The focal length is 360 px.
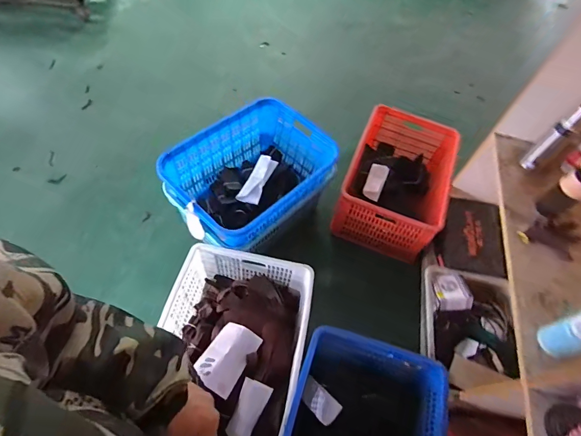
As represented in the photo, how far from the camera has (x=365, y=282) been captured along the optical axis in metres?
1.527

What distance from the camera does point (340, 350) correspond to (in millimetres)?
1285

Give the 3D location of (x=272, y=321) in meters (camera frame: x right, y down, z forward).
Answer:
(-0.061, 0.349, 1.208)

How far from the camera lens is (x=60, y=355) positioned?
0.321m

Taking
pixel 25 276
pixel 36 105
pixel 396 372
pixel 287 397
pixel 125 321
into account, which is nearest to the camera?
pixel 25 276

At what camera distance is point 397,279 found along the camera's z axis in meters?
1.477

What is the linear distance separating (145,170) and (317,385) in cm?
115.2

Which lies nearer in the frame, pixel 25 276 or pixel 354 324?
pixel 25 276

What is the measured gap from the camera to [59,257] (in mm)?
1468

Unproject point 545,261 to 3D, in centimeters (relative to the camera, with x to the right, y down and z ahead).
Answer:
(70.2, 11.9, 97.1)

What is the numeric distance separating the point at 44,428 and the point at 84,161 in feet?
5.761

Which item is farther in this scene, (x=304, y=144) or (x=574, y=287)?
(x=304, y=144)

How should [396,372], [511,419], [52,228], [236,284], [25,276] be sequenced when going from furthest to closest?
[52,228] → [236,284] → [396,372] → [511,419] → [25,276]

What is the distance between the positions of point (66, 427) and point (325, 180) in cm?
133.2

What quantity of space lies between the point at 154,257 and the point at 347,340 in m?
0.854

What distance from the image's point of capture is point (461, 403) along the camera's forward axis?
101.2cm

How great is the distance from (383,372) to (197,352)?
618mm

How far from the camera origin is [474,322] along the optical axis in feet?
4.428

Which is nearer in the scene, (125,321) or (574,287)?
(125,321)

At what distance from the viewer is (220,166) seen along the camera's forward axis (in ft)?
4.858

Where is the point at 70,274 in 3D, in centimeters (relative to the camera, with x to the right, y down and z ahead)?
(-87.1, 22.6, 145.1)

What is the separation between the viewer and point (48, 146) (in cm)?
169.2

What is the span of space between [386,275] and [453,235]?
31.8 cm
